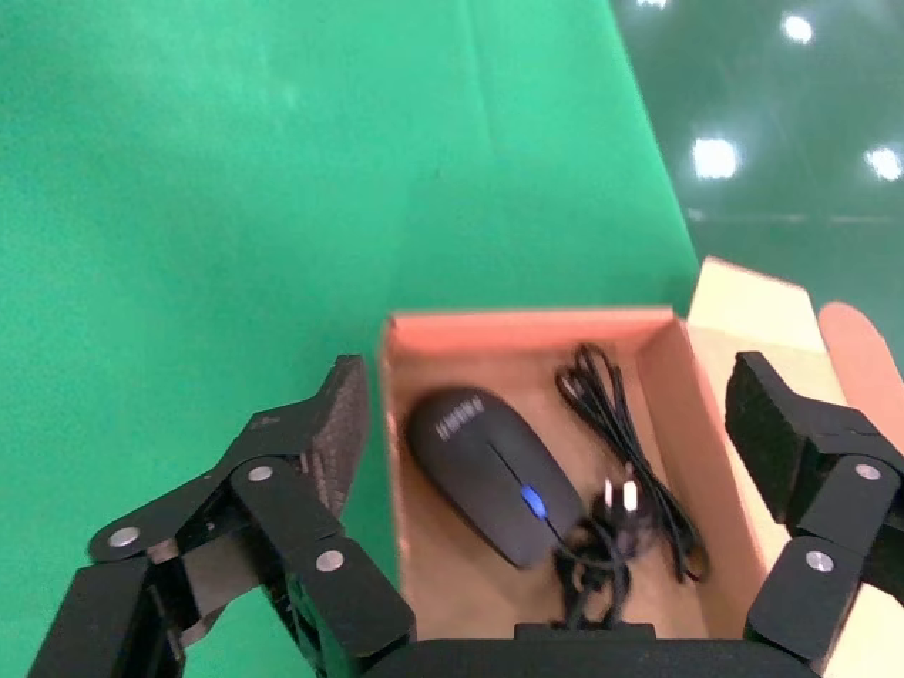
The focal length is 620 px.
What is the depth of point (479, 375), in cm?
37.1
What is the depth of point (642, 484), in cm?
36.5
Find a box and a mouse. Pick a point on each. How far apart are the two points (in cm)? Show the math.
Box: at (497, 349), depth ~ 37.6 cm
Mouse: at (484, 459), depth ~ 32.0 cm
Gap in the image plane ~ 5.7 cm
Depth gap = 37.6 - 32.0 = 5.6 cm
Total distance = sqrt(gap in the image plane**2 + depth gap**2) = sqrt(5.7**2 + 5.6**2) = 8.0 cm
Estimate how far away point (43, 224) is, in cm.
33.2
